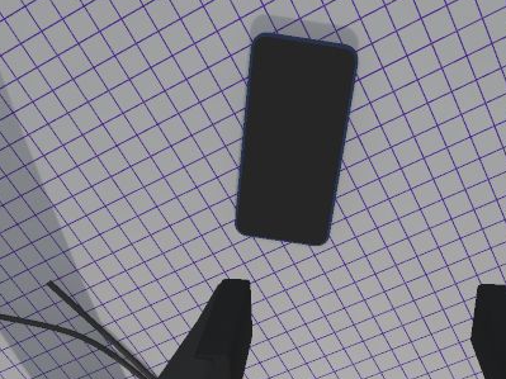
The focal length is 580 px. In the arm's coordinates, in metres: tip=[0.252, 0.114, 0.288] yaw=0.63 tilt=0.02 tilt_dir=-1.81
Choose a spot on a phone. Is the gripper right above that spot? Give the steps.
Phone: pixel (293, 137)
Spot straight below the gripper: (351, 111)
Gap right in the picture ≈ -0.040 m
Gap up in the picture ≈ -0.018 m
Picture right, in the arm's axes = (cos(yaw), sin(yaw)) = (cos(0.63), sin(0.63)) = (0.808, 0.589)
Picture up, in the arm's axes = (-sin(yaw), cos(yaw)) = (-0.589, 0.808)
Move = gap right × picture right + gap up × picture up = -0.040 × (0.808, 0.589) + (-0.018) × (-0.589, 0.808) = (-0.022, -0.038) m
Goal = tip + move = (0.252, 0.114) + (-0.022, -0.038) = (0.230, 0.076) m
Length of the move = √((-0.022)² + (-0.038)²) = 0.044 m
Lined up (within 0.02 m)? 0.044 ≥ 0.02, so no
